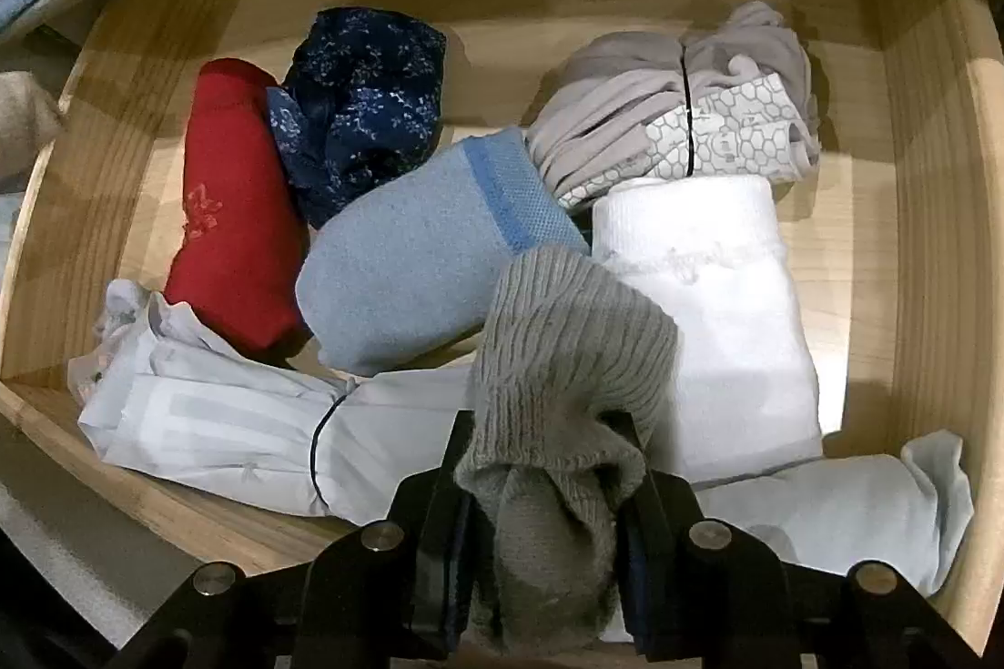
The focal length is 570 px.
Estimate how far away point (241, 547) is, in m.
0.136
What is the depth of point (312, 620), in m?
0.061
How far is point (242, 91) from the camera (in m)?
0.208
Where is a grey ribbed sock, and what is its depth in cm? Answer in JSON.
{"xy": [571, 348], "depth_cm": 11.4}
